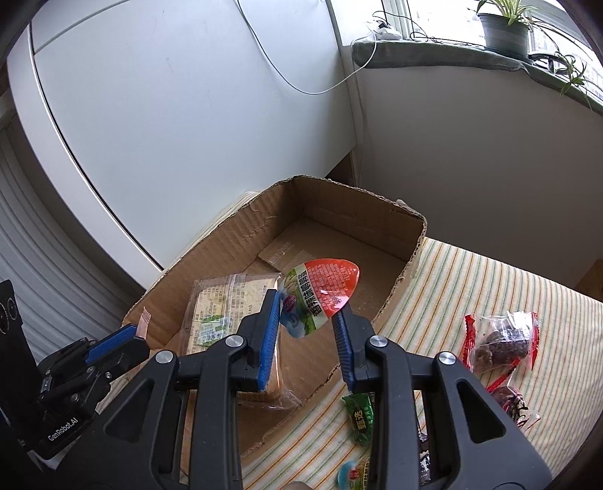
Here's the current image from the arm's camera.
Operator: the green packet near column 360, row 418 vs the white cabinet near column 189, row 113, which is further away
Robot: The white cabinet.
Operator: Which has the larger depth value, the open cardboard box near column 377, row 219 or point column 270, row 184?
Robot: Point column 270, row 184.
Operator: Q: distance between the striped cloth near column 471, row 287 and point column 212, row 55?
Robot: 44.5 centimeters.
